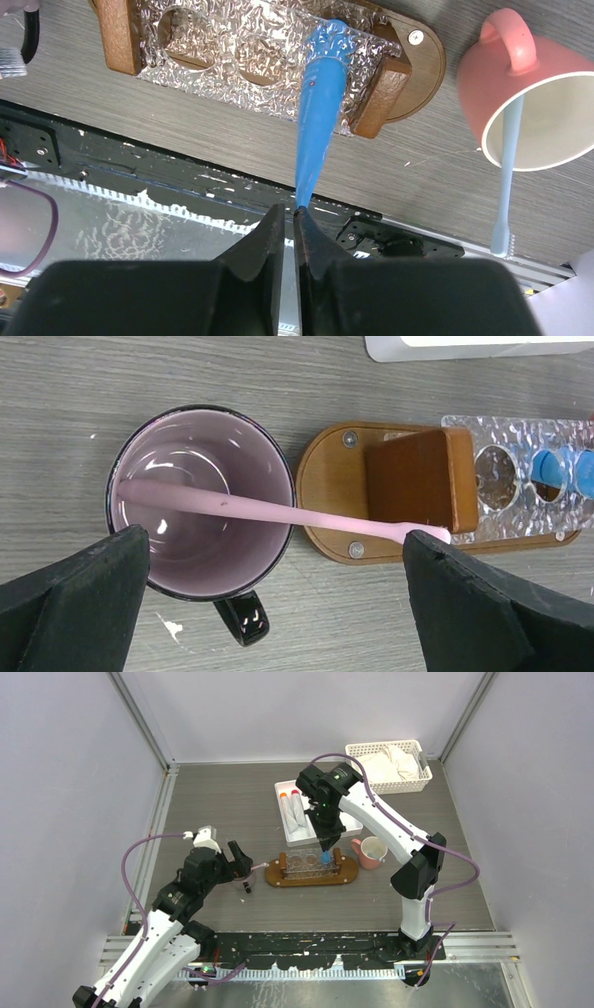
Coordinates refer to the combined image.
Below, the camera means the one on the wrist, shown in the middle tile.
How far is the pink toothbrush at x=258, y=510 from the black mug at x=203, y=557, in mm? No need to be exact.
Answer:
68 mm.
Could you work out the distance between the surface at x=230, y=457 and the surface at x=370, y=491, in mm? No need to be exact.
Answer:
106 mm.
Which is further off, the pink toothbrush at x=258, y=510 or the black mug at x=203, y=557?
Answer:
The black mug.
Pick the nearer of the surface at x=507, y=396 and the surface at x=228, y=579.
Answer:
The surface at x=228, y=579.
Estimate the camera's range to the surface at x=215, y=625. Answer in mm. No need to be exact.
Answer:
285 mm.
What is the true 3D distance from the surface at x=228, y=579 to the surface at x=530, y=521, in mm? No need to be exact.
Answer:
196 mm.
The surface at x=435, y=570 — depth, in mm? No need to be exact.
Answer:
118 mm.
